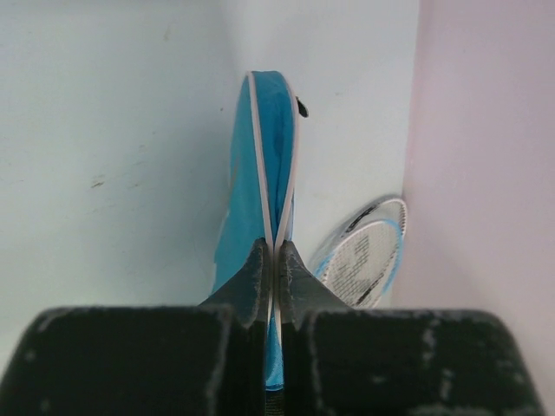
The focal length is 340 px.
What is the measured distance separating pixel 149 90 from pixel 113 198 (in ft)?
0.309

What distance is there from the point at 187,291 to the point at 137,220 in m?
0.107

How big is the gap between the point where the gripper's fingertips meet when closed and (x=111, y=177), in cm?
19.0

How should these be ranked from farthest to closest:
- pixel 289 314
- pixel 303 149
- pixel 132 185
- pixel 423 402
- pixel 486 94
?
pixel 486 94
pixel 303 149
pixel 132 185
pixel 289 314
pixel 423 402

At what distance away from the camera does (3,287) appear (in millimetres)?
251

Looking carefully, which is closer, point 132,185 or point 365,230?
point 132,185

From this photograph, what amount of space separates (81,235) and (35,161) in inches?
2.66

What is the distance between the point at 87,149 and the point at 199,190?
10.7 centimetres

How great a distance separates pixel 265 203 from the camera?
15.0 cm

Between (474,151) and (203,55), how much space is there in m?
0.416

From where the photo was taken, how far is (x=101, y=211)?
279 mm

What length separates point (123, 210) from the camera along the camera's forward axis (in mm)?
291

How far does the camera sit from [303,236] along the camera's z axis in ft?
1.533

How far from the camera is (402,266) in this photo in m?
0.706

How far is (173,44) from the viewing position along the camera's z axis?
0.884 feet

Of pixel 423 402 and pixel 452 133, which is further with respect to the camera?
pixel 452 133

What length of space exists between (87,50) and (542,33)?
0.476 metres

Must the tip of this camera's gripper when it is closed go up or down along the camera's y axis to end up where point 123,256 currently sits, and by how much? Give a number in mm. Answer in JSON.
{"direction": "down", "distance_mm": 24}

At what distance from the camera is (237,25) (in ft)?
0.981

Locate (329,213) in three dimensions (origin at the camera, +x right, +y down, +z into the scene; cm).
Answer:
(7.0, 0.4, 48.8)

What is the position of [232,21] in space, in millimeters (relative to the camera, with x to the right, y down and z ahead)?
(-42, -166, 295)

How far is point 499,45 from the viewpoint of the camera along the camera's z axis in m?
0.424

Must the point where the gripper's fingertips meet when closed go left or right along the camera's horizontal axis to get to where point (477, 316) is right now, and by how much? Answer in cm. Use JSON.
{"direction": "right", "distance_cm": 2.2}

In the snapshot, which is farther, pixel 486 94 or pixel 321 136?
pixel 486 94

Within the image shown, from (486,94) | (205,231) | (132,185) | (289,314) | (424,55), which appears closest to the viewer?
(289,314)

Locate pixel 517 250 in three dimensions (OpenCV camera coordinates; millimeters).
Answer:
(363, 62, 514)

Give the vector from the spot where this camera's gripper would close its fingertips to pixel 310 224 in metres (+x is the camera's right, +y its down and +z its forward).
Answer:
(0.042, 0.002, 0.319)
